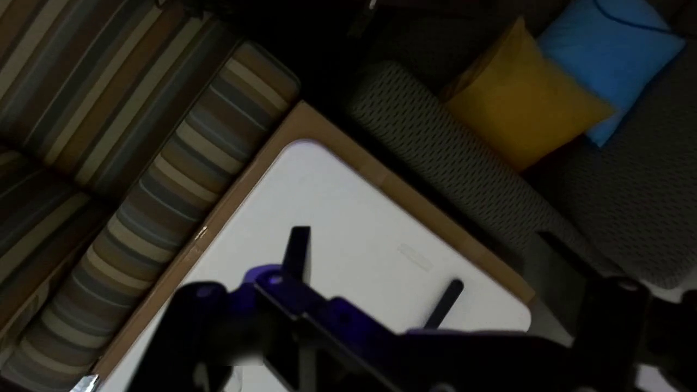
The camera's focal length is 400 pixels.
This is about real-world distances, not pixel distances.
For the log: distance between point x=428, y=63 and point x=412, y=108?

16.0 centimetres

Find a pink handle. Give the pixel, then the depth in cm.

No pink handle in this image

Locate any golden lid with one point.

No golden lid in view

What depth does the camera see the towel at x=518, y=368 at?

Not found

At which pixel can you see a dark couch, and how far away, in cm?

x=436, y=141, 73.9 centimetres

